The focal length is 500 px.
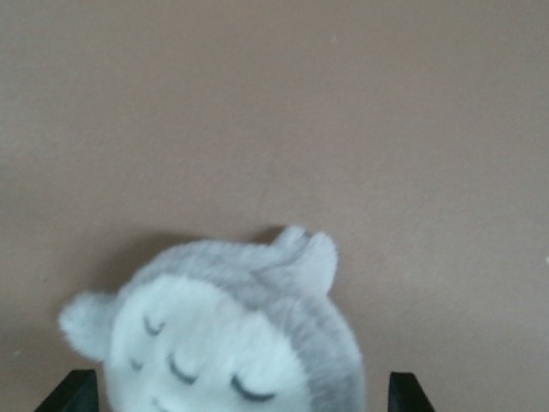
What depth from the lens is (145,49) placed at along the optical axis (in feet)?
0.64

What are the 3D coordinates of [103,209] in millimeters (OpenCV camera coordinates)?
(-66, 1, 190)

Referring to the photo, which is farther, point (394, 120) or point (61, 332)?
point (394, 120)

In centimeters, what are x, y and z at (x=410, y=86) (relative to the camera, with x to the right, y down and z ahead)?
(6.3, -5.6, 23.0)

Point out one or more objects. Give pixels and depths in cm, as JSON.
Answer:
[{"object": "small grey plush toy", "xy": [231, 380], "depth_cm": 13.7}]

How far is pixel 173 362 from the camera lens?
0.463 ft

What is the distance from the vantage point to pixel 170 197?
19.7 cm

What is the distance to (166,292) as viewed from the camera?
149 millimetres

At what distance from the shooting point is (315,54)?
0.22 metres

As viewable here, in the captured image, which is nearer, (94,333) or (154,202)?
(94,333)

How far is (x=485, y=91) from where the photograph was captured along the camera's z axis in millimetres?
243

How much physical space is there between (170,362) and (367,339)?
0.11 metres

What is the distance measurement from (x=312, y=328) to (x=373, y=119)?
0.12 m

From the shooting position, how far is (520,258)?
0.818 feet

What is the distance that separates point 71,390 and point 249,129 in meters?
0.12

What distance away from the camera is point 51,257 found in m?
0.18

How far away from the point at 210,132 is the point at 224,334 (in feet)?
0.30
